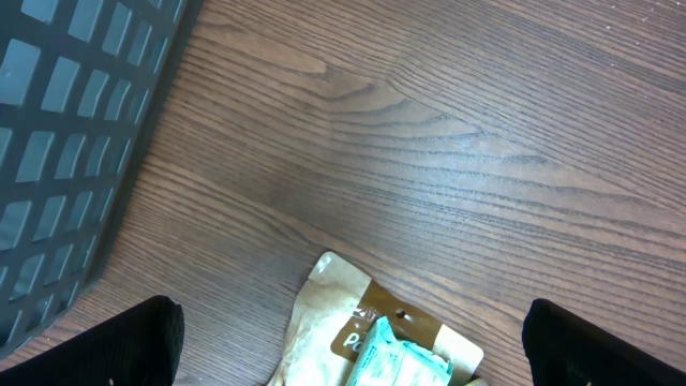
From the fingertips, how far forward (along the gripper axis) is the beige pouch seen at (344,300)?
133 millimetres
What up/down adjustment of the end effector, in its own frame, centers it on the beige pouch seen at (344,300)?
119 millimetres down
